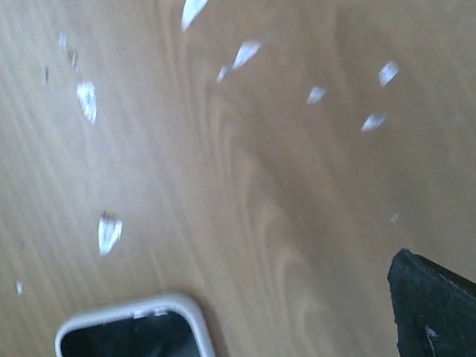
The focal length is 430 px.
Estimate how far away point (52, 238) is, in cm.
21.8
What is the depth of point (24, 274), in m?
0.222
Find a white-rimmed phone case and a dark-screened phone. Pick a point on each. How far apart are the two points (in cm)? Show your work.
White-rimmed phone case: pixel (127, 311), depth ~ 20.3 cm
Dark-screened phone: pixel (127, 355), depth ~ 20.3 cm
Offset across the image ~ 2.2 cm
Depth offset = 20.3 - 20.3 = 0.0 cm
Total distance = sqrt(offset across the image**2 + depth offset**2) = sqrt(2.2**2 + 0.0**2) = 2.2 cm
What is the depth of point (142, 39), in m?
0.203
